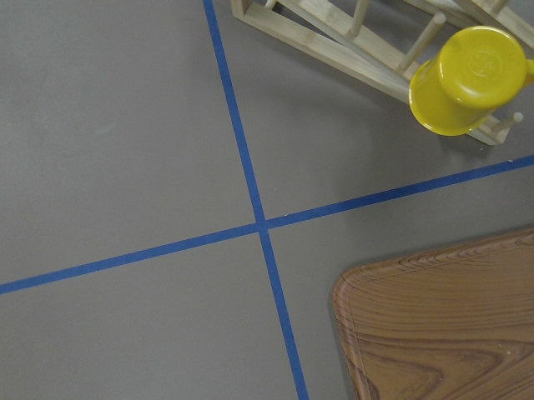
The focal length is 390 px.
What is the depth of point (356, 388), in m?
0.370
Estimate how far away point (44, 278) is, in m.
0.405
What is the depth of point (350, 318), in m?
0.374
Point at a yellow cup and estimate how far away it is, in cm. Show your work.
Pixel: (481, 68)
Edges: (441, 49), (492, 111)
Size in the image = sqrt((492 - 441)^2 + (111 - 49)^2) = 80 px
Actual size: about 6.0 cm
Distance = focal length * actual size / size in the image = 390 * 6.0 / 80 = 29.2 cm
